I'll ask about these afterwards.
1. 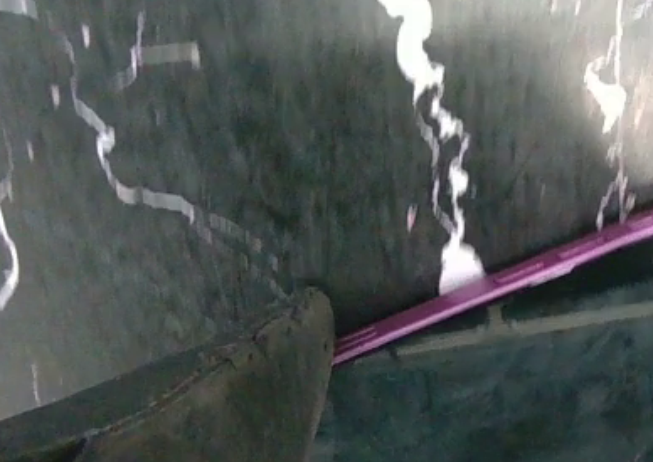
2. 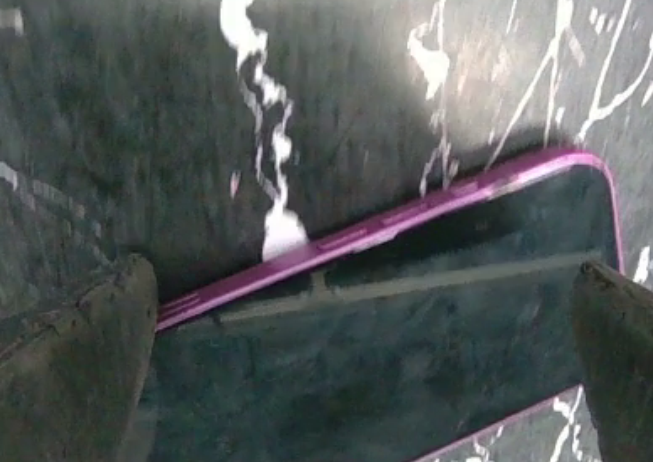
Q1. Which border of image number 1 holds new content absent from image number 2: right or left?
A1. Left.

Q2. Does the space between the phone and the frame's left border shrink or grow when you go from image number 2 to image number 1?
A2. Grow.

